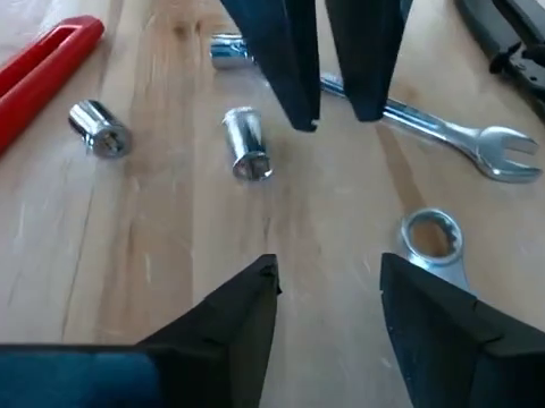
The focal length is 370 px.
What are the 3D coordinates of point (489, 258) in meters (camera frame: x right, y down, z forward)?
(0.076, 0.019, 0.122)

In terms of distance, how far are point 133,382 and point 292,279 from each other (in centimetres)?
8.7

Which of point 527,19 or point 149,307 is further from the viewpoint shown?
point 527,19

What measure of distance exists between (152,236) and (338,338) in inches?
2.85

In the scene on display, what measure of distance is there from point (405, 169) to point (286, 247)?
0.061 metres

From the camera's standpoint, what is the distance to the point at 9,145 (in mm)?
162

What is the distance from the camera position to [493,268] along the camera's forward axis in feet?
0.393

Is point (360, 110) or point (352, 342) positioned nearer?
point (352, 342)

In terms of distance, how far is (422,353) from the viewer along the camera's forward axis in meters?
0.076

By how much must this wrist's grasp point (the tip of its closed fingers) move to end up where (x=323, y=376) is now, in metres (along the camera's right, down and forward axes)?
(-0.004, 0.029, -0.006)

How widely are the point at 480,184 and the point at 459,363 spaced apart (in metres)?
0.101

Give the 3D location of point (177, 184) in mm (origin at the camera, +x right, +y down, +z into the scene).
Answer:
(-37, -8, 146)

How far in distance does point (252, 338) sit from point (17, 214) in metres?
0.114

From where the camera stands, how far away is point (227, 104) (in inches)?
6.85

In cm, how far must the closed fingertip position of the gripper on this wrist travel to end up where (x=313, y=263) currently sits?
1.6

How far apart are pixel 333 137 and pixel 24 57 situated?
152mm

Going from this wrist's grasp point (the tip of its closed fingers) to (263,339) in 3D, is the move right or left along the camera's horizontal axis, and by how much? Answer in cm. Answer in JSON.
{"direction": "left", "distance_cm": 2.0}

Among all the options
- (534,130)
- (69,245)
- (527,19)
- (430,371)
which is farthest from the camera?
(527,19)

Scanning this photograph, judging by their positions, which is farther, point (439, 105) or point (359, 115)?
point (439, 105)

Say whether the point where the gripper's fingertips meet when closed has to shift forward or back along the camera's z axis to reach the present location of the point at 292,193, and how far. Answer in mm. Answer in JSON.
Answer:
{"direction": "forward", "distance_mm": 34}

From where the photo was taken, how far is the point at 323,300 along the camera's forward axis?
0.116m

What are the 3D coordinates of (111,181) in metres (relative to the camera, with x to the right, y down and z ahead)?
(-0.062, -0.009, 0.148)

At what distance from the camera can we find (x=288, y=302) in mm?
116

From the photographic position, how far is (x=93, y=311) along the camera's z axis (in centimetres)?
11.7

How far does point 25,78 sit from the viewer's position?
0.172 m

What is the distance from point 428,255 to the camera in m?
0.122

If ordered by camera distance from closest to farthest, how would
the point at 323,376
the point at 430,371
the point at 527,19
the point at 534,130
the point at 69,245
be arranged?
1. the point at 430,371
2. the point at 323,376
3. the point at 69,245
4. the point at 534,130
5. the point at 527,19
